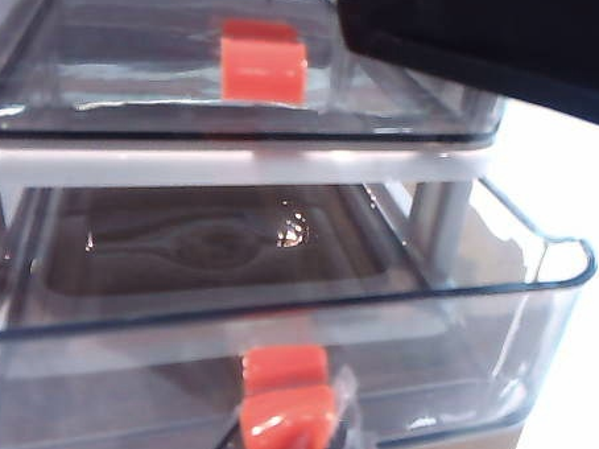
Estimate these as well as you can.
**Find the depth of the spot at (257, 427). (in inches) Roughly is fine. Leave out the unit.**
4

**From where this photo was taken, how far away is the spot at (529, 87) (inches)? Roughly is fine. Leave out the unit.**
4

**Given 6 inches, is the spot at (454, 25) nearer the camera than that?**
Yes.

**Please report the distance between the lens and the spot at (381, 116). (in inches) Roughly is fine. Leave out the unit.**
6

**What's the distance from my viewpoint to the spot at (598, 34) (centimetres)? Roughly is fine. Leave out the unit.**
9

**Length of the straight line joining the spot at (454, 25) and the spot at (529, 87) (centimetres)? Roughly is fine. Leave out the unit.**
2

